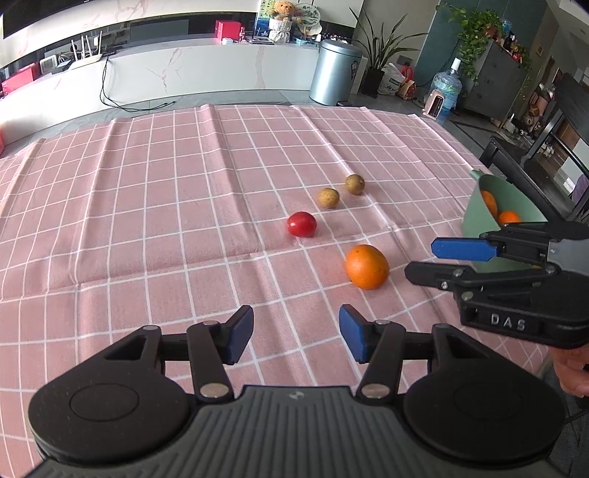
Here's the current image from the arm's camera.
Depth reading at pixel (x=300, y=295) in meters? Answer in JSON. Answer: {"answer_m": 0.249}
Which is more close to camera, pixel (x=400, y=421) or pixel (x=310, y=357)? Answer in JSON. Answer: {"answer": "pixel (x=400, y=421)"}
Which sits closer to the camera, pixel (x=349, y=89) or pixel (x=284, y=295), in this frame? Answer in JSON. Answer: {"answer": "pixel (x=284, y=295)"}
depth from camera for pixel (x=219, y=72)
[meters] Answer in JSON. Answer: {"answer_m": 1.319}
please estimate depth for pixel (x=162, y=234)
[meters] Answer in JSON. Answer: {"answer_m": 0.258}
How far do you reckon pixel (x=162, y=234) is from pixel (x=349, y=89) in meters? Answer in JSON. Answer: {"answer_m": 1.615}
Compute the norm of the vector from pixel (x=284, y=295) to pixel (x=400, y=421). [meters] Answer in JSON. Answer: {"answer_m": 0.200}
